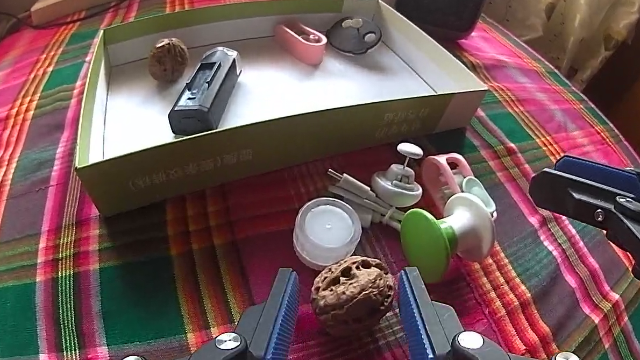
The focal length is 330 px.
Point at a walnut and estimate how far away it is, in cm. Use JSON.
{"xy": [352, 294], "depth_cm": 10.9}
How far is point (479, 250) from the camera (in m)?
0.138
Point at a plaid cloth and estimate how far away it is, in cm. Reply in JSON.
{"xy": [106, 303], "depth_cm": 10.7}
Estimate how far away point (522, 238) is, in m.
0.176
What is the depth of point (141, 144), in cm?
15.8
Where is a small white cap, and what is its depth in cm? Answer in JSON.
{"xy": [327, 228], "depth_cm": 13.5}
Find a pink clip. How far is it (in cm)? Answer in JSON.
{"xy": [298, 39], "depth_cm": 22.5}
